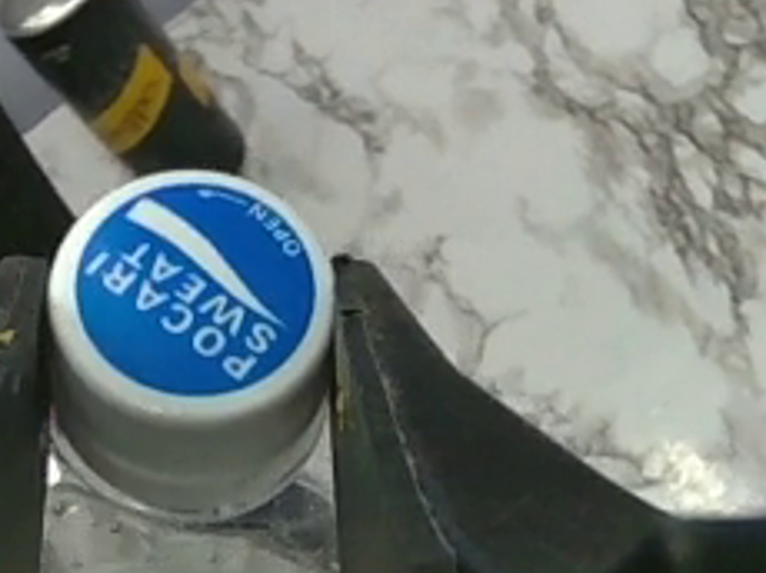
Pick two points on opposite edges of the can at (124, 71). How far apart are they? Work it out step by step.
Real size ≈ 5.2 cm
Edges: (80, 113), (165, 34)
Size in pixels = √((165 - 80)² + (113 - 34)²) = 116 px
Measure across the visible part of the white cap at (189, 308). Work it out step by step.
Real size ≈ 3.5 cm
Edges: (189, 171), (189, 514)
Size in pixels = 514 - 171 = 343 px
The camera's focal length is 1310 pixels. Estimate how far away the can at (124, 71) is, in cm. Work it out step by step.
Distance from the camera = focal length × real size / size in pixels = 1310 × 5.2 / 116 = 58.7 cm
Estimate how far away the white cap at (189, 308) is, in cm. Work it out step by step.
Distance from the camera = focal length × real size / size in pixels = 1310 × 3.5 / 343 = 13.4 cm
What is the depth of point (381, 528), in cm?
9.5
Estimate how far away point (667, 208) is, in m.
0.53
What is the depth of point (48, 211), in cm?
21.5
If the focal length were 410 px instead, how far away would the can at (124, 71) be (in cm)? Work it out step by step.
Distance from the camera = focal length × real size / size in pixels = 410 × 5.2 / 116 = 18.4 cm
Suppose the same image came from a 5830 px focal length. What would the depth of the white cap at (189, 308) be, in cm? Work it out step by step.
Distance from the camera = focal length × real size / size in pixels = 5830 × 3.5 / 343 = 59.5 cm
